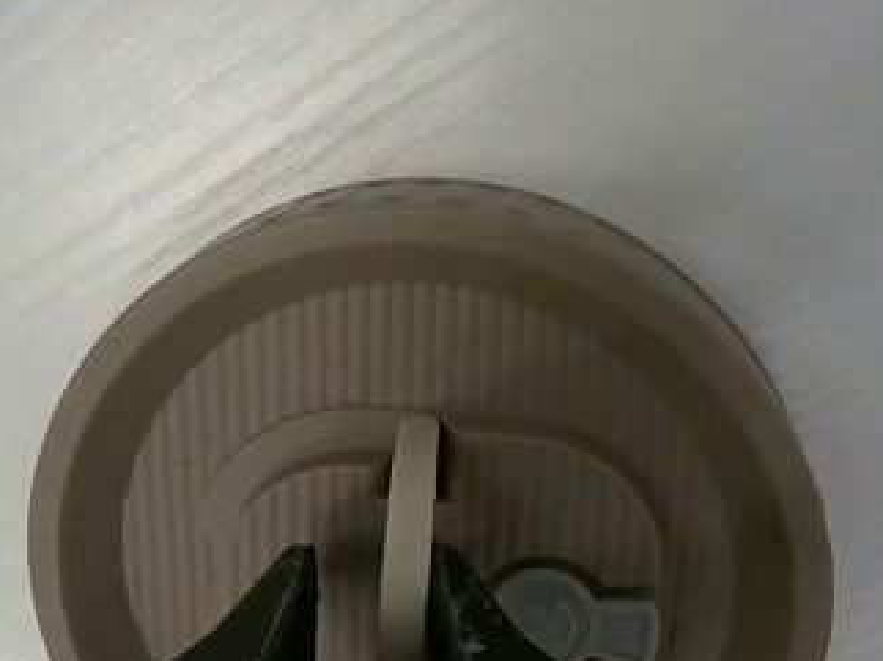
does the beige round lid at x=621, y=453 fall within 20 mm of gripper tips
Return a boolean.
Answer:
false
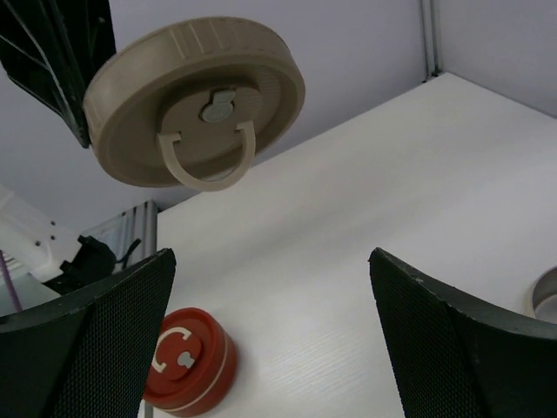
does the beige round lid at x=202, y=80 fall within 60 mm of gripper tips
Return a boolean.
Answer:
false
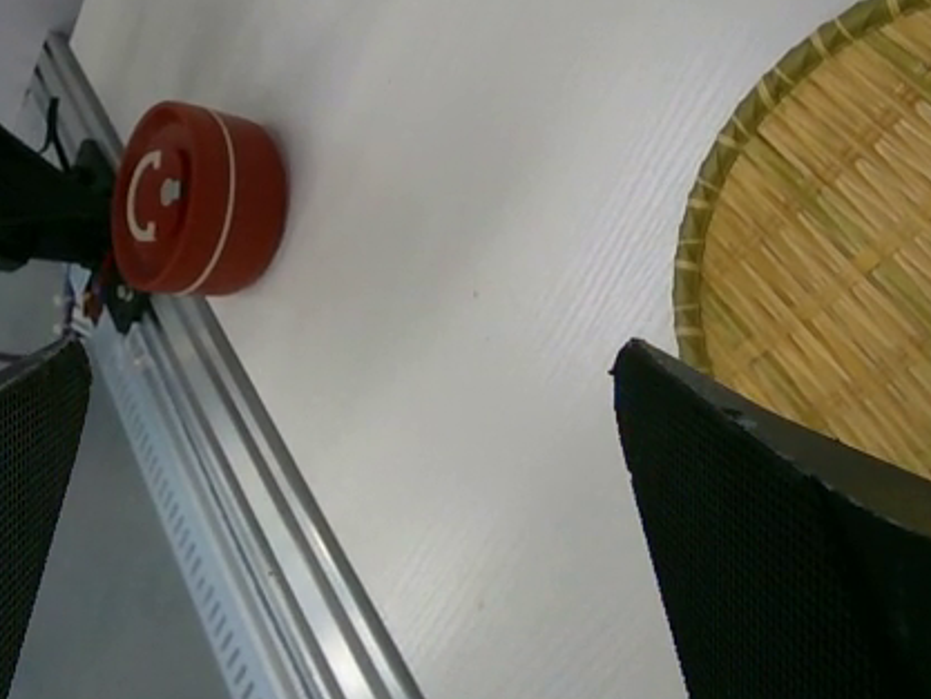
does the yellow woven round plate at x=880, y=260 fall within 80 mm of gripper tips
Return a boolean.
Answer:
false
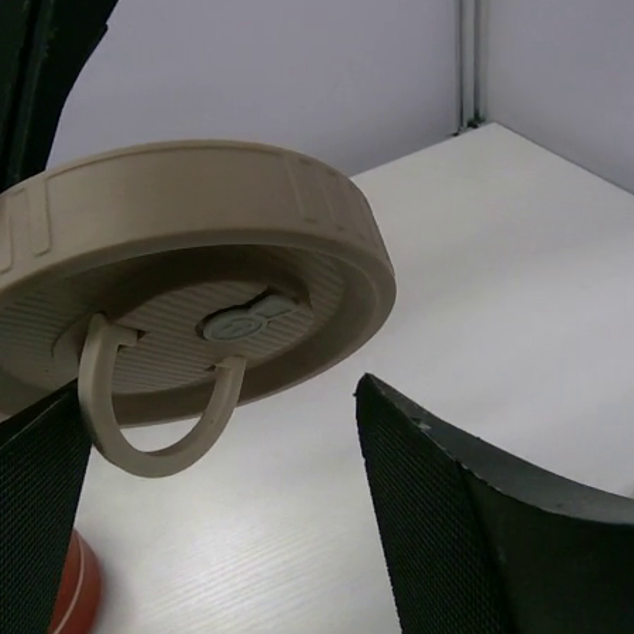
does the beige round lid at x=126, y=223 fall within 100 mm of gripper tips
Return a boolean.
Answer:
true
